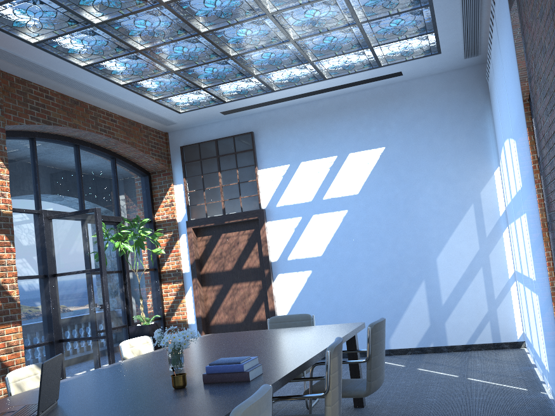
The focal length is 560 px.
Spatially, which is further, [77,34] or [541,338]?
[77,34]

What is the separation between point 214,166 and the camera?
9.32 m

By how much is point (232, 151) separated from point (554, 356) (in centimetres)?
600

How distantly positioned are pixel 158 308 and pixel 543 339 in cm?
620

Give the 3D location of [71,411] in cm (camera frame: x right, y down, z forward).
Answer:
(-108, 106, 288)

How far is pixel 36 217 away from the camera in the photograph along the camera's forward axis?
7082mm

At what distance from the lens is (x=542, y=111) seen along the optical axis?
12.8 feet

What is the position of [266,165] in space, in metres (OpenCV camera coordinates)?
(-0.18, -0.68, 9.07)

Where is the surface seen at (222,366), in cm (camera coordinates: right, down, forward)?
(-32, 92, 320)

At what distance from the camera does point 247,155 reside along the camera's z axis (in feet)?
30.0

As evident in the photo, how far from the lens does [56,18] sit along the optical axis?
5358mm

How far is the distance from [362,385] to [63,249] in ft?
14.3

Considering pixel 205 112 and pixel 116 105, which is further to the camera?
pixel 205 112

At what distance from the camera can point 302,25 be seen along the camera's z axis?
6.17 m

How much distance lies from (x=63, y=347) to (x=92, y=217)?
1.71 m

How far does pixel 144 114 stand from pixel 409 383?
534cm

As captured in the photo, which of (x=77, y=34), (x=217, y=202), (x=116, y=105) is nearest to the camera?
(x=77, y=34)

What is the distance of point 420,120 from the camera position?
8.33 metres

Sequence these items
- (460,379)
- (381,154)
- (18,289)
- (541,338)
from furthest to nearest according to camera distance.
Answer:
(381,154) > (18,289) > (460,379) > (541,338)

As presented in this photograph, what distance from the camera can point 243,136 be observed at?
9191mm

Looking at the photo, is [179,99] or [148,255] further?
[148,255]

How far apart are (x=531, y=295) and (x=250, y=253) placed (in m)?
4.55

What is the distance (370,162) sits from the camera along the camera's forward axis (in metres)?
8.52
